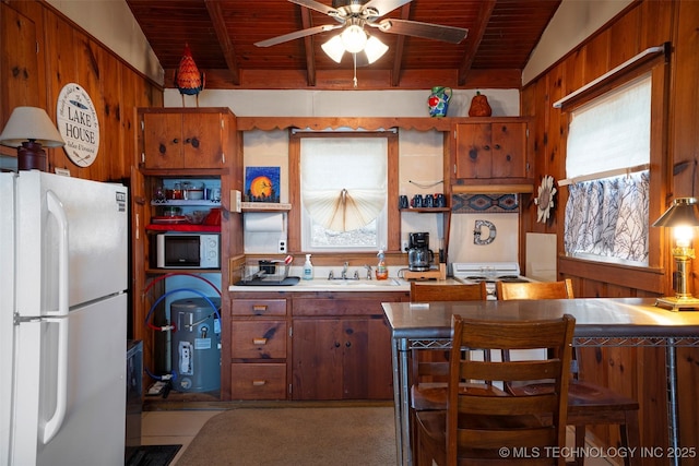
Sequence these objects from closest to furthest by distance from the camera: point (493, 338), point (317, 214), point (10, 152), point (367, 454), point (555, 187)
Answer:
point (493, 338) < point (10, 152) < point (367, 454) < point (555, 187) < point (317, 214)

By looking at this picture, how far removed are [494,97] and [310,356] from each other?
2726 mm

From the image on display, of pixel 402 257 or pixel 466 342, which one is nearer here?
pixel 466 342

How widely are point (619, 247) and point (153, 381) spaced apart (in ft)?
11.2

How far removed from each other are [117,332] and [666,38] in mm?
2972

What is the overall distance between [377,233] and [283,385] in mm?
1498

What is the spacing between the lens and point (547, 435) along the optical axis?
132cm

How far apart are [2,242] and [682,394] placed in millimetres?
2876

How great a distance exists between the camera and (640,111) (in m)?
2.20

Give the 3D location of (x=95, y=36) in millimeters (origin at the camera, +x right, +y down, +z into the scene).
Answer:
(-1666, -1290, 2756)

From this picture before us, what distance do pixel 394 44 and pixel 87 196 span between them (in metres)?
2.61

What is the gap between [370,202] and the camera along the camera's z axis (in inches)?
147

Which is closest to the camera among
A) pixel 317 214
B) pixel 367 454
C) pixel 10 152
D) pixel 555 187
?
pixel 10 152

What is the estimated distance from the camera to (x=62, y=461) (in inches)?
63.6

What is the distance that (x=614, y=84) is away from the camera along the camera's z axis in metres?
2.39

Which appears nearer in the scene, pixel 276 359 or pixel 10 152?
pixel 10 152

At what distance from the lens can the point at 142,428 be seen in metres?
2.89

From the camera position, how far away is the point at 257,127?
3482 millimetres

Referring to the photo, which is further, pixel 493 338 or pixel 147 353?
pixel 147 353

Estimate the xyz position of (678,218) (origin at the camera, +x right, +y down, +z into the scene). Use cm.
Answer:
(133, -6, 170)

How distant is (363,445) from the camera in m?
2.62

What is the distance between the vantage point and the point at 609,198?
2.45m

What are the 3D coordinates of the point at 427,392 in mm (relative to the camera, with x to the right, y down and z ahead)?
(326, 666, 1755)
